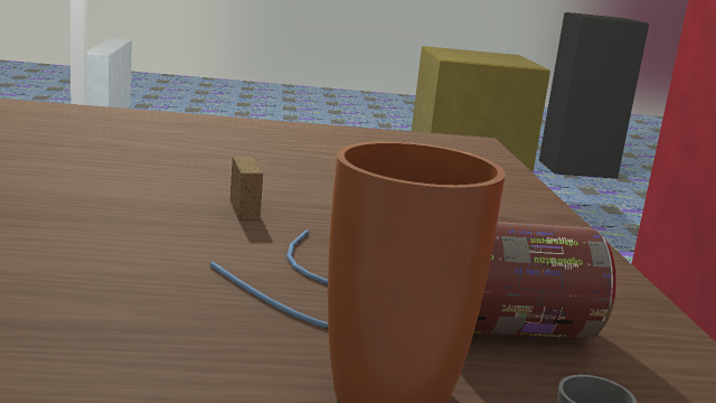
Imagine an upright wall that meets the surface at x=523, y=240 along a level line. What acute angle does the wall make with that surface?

65°

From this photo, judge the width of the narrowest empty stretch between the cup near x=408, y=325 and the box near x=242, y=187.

25 cm

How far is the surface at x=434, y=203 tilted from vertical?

0°

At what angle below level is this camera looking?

17°

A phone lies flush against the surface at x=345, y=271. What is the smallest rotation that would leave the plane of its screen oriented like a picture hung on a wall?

2°

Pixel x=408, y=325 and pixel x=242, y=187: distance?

33 cm

